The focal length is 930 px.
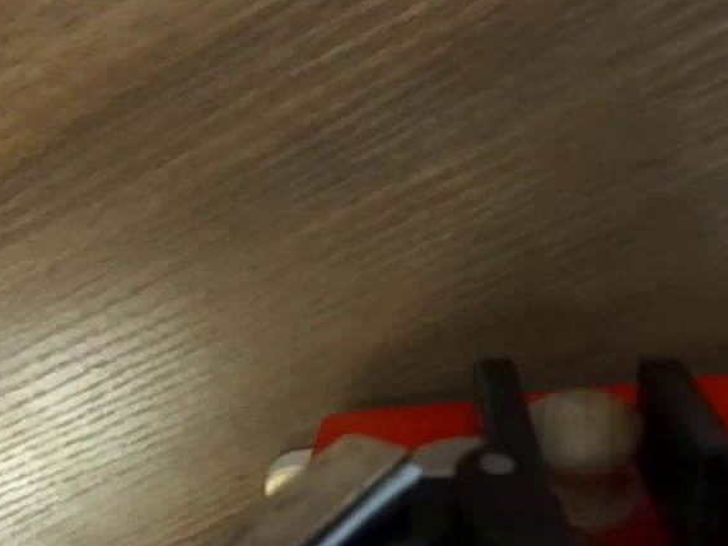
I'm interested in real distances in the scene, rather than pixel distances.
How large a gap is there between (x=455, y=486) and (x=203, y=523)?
5.64 inches

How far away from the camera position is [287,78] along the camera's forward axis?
0.196 m

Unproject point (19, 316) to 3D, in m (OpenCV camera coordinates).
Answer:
(-0.082, 0.011, 0.230)

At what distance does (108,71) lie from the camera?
0.202 m

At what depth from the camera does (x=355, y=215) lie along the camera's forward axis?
206mm

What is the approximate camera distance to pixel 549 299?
20.7 centimetres

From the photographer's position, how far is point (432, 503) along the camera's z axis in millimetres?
126

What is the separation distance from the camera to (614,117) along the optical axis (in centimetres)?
18.9

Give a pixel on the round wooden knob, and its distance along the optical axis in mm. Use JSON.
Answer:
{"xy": [583, 434], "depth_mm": 166}

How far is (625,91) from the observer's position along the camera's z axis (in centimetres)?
18.7

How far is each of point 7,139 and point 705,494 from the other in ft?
0.531

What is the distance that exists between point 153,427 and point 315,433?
0.041 m

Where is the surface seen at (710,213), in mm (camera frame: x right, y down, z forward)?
(74, -13, 194)

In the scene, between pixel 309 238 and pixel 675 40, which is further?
pixel 309 238

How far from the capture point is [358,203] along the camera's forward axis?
8.06 inches

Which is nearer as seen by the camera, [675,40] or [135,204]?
[675,40]

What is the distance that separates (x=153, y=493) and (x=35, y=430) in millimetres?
34

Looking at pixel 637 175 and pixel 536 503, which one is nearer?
pixel 536 503
